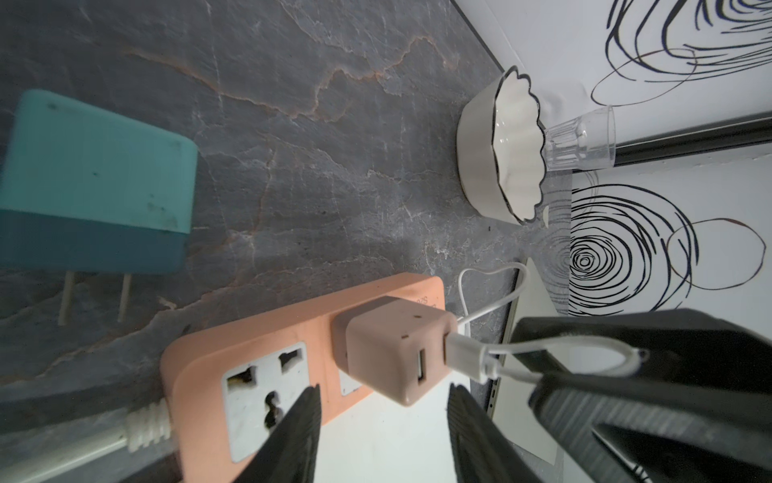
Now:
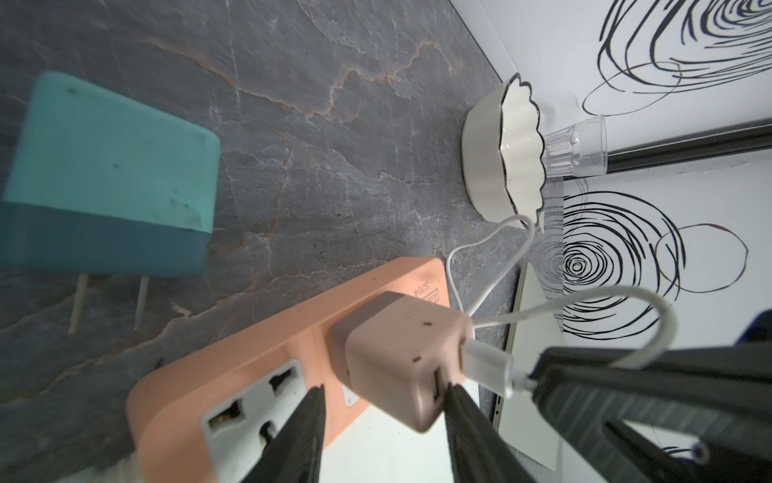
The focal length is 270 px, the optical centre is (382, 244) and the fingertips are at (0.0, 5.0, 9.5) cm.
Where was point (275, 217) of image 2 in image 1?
[258, 216]
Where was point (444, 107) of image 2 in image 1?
[437, 102]
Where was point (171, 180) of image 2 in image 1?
[147, 185]
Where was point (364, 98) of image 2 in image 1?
[350, 97]
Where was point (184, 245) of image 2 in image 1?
[162, 245]
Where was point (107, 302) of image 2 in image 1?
[97, 296]
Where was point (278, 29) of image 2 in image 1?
[260, 33]
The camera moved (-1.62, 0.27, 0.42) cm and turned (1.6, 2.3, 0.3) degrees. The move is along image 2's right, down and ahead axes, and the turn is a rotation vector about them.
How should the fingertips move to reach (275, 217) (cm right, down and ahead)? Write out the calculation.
Match in image 1: (258, 216)
Lens distortion: small
Corrected for the turn = (258, 216) rotated by (-1.6, -2.3, -0.3) degrees = (245, 224)
Disparity in x = 245 - 275 = -30 px
Pixels from centre = 245 - 382 = -137 px
Depth = (focal length * move right - pixels from centre * move ahead) / disparity = (270 * (-1.62) - (-137) * 0.42) / (-30) = (-437.4 - (-57.54)) / (-30) = -379.86 / (-30) = 12.7 cm
Right of the camera = (x - centre x) * depth / focal length = (275 - 382) * 12.7 / 270 = -5.0 cm
Down from the camera = (y - centre y) * depth / focal length = (217 - 244) * 12.7 / 270 = -1.3 cm
From the fingertips = (right, down, depth) - fingertips = (-5.0, -1.3, 12.7) - (0.0, 5.0, 9.5) = (-5.0, -6.3, 3.2) cm
Between the fingers? no
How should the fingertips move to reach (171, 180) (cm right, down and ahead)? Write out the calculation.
Match in image 1: (147, 185)
Lens distortion: small
Corrected for the turn = (147, 185) rotated by (-1.6, -2.3, -0.3) degrees = (128, 192)
Disparity in x = 128 - 171 = -43 px
Pixels from centre = 128 - 382 = -254 px
Depth = (focal length * move right - pixels from centre * move ahead) / disparity = (270 * (-1.62) - (-254) * 0.42) / (-43) = (-437.4 - (-106.68)) / (-43) = -330.72 / (-43) = 7.7 cm
Right of the camera = (x - centre x) * depth / focal length = (171 - 382) * 7.7 / 270 = -6.0 cm
Down from the camera = (y - centre y) * depth / focal length = (180 - 244) * 7.7 / 270 = -1.8 cm
From the fingertips = (right, down, depth) - fingertips = (-6.0, -1.8, 7.7) - (0.0, 5.0, 9.5) = (-6.0, -6.8, -1.8) cm
Between the fingers? no
